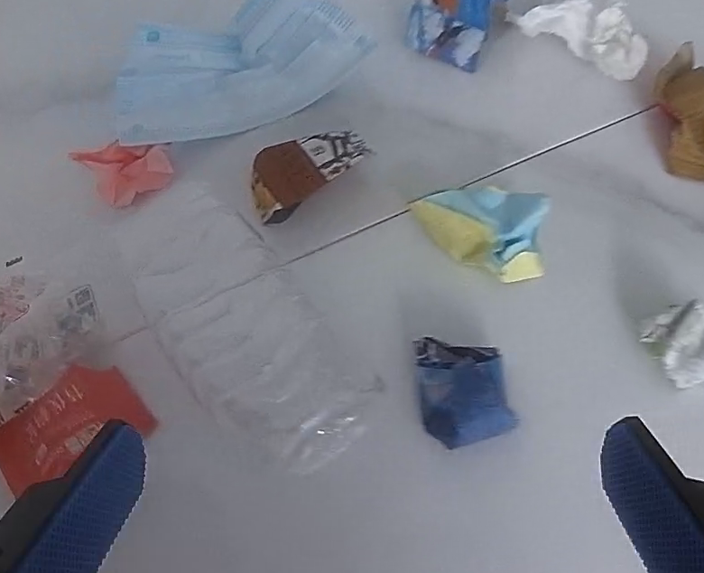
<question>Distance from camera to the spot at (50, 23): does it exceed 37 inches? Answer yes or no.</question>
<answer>No</answer>
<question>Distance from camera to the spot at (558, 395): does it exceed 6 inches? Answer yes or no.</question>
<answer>Yes</answer>
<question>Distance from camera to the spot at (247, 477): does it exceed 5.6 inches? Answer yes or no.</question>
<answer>Yes</answer>
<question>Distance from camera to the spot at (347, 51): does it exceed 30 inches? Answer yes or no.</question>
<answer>No</answer>
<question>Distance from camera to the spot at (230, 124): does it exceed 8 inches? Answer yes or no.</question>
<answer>Yes</answer>
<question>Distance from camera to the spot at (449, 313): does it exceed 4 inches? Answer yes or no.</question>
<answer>Yes</answer>
